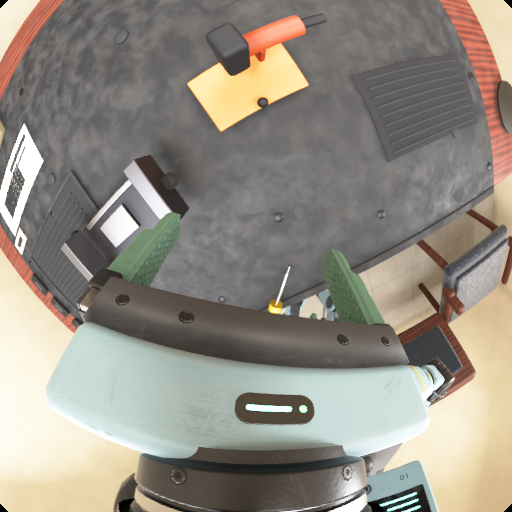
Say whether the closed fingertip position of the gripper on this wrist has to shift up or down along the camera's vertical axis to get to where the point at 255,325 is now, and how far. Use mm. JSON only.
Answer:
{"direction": "down", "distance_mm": 30}

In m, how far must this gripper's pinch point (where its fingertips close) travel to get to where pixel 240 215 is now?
0.264

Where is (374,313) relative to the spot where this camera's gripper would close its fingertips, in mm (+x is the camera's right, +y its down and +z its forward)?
(64, 40, -53)

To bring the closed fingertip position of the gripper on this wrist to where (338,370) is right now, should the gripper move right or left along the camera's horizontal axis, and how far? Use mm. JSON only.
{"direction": "right", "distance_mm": 25}

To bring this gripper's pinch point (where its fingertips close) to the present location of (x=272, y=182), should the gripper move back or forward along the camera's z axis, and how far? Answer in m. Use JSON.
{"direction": "forward", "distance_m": 0.219}

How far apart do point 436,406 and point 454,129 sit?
199.9 centimetres

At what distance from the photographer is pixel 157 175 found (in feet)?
0.972

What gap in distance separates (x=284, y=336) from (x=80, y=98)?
545 mm

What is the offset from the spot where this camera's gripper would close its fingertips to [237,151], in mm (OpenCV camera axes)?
(-31, -172, 189)

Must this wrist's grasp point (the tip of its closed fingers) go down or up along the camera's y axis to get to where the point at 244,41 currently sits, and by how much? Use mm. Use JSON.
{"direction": "up", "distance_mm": 212}

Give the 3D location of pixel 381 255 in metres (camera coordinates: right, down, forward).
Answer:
(0.295, -0.001, 0.445)

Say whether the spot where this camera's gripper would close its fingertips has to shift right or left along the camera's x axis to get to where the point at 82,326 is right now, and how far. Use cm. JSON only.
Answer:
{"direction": "left", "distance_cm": 4.6}

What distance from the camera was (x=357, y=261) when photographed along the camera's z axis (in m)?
0.463

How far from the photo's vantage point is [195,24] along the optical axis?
7.99 inches

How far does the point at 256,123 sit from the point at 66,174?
444mm

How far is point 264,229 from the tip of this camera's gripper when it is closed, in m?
0.274

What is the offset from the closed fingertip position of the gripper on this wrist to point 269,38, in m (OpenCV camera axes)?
(0.017, -0.252, 0.010)

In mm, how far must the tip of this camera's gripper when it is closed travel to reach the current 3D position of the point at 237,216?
266

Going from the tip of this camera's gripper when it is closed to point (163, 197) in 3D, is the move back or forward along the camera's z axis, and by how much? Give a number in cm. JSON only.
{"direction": "forward", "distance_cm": 13.7}

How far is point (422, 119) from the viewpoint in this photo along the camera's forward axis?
277 millimetres
